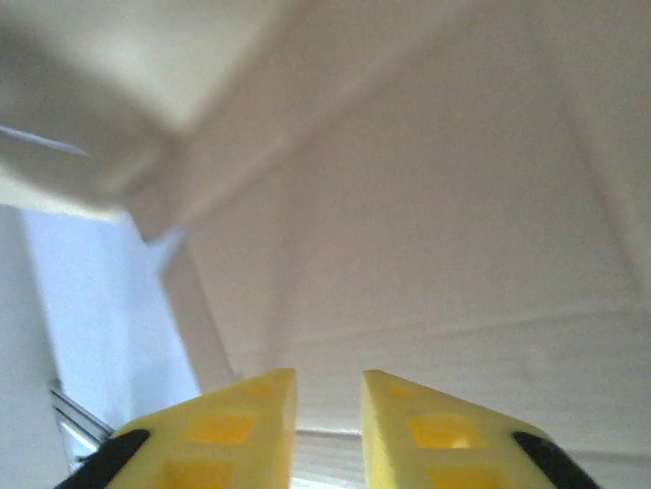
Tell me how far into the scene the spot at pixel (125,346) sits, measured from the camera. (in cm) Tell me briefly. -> From where the picture was taken, the spot at pixel (125,346) is about 43.4 centimeters away.
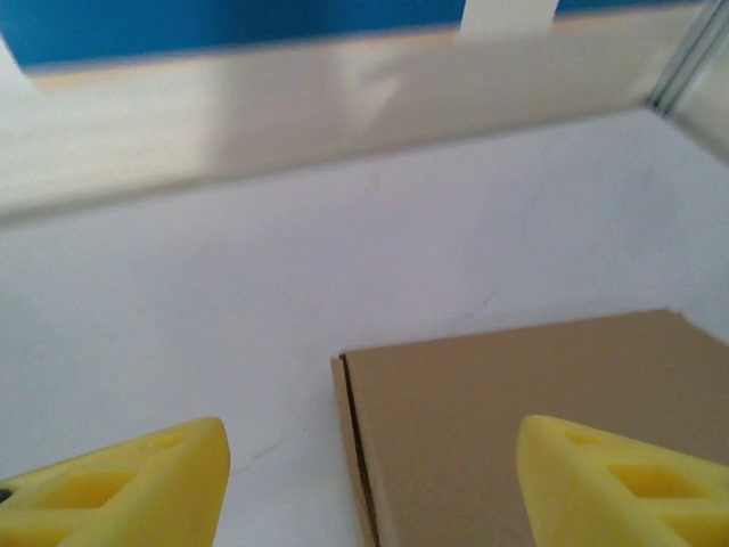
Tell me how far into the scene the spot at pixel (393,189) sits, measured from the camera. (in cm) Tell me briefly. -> From where the picture was taken, the spot at pixel (393,189) is about 50.3 centimeters away.
